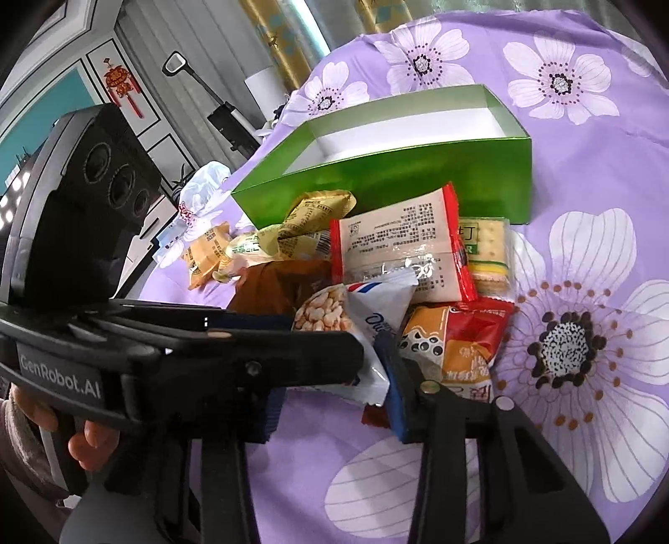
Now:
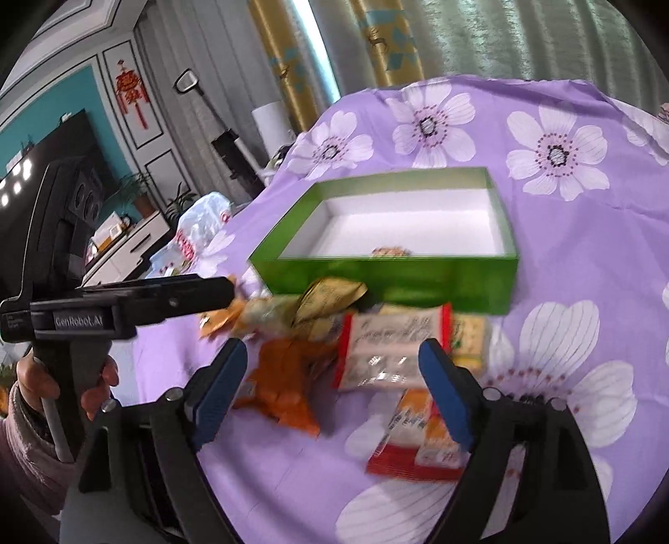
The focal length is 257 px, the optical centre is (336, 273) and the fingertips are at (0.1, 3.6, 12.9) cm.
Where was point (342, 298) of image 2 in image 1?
[330, 211]
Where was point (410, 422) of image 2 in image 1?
[422, 348]
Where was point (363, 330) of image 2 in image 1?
[353, 235]
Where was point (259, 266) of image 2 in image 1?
[242, 199]
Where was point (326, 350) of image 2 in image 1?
[313, 267]
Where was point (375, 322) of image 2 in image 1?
[366, 221]
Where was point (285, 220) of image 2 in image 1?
[273, 154]
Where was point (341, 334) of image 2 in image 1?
[332, 250]
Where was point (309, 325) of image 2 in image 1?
[292, 241]
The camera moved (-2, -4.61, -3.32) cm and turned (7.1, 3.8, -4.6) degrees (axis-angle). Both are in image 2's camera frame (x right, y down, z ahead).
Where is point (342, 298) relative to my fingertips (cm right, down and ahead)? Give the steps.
Same point in image 1: (330, 211)
Lens distortion: small
Corrected for the turn = (330, 211) rotated by (-7.1, -3.8, 4.6) degrees = (317, 243)
Disparity in y = 243 - 298 = -55 px
Pixels from centre = 243 - 273 = -30 px
Depth = (focal length * move down - pixels from centre * move ahead) / disparity = (257 * (-4.61) - (-30) * (-3.32)) / (-55) = (-1184.77 - 99.6) / (-55) = -1284.37 / (-55) = 23.4 cm
Right of the camera = (x - centre x) * depth / focal length = (342 - 336) * 23.4 / 257 = 0.5 cm
Down from the camera = (y - centre y) * depth / focal length = (298 - 273) * 23.4 / 257 = 2.3 cm
From the fingertips = (right, down, depth) - fingertips = (0.5, 2.3, 23.4) - (0.1, 3.6, 12.9) = (0.4, -1.3, 10.5) cm
Would closing now pinch that exact spot? no
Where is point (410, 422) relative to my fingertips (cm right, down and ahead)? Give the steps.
Same point in image 1: (422, 348)
Lens distortion: too large to triangulate
Estimated depth ≈ 14.7 cm
Right of the camera ≈ 5.0 cm
Down from the camera ≈ 10.0 cm
From the fingertips = (right, down, depth) - fingertips = (5.0, 10.0, 14.7) - (0.1, 3.6, 12.9) = (4.9, 6.4, 1.8) cm
Would closing now pinch that exact spot? no
